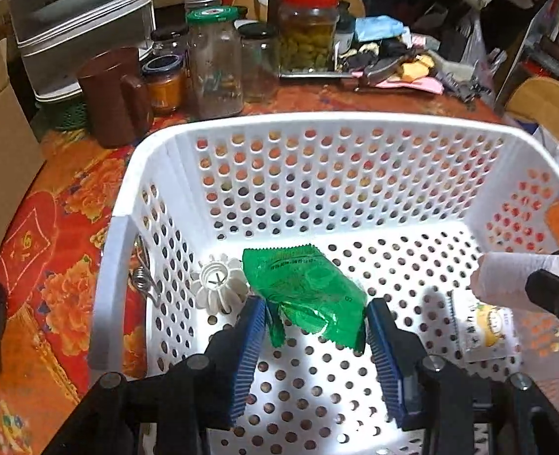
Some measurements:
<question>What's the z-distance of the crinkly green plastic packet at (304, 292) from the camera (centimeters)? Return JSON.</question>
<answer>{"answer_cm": 13.2}</answer>
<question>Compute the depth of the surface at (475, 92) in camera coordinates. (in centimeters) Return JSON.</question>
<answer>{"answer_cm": 45.4}</answer>
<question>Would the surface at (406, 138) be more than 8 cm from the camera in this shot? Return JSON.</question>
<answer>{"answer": true}</answer>
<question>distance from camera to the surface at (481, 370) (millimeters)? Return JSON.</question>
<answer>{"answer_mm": 183}</answer>
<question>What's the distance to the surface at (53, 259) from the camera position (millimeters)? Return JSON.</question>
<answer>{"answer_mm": 251}</answer>
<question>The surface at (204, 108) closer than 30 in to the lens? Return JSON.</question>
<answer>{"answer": true}</answer>
